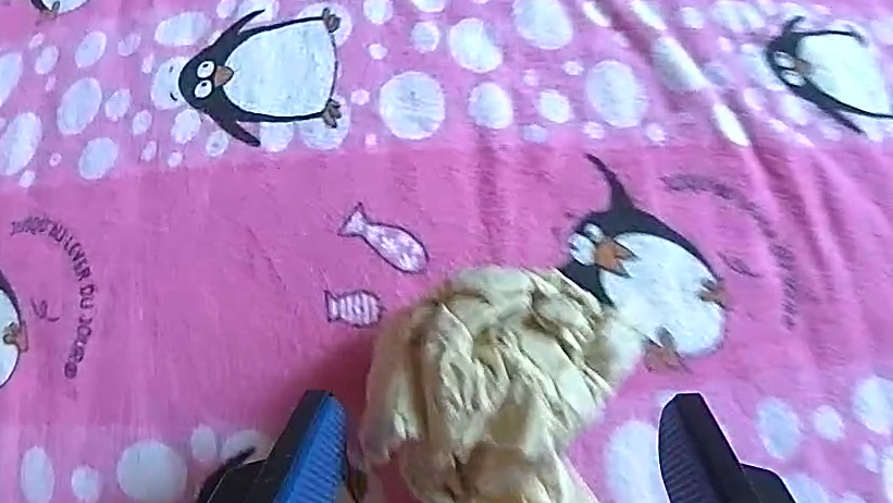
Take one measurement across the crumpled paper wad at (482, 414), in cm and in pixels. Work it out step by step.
Real size ≈ 4.3 cm
Opposite edges: (365, 409), (592, 420)
Size in the image = √((592 - 365)² + (420 - 409)²) = 227 px
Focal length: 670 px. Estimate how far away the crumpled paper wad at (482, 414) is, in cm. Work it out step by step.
Distance = focal length × real size / size in the image = 670 × 4.3 / 227 = 12.7 cm
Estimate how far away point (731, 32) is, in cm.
21.3
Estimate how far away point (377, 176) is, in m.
0.177
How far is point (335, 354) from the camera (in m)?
0.157
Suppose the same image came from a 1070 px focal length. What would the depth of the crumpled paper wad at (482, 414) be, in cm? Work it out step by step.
Distance = focal length × real size / size in the image = 1070 × 4.3 / 227 = 20.3 cm
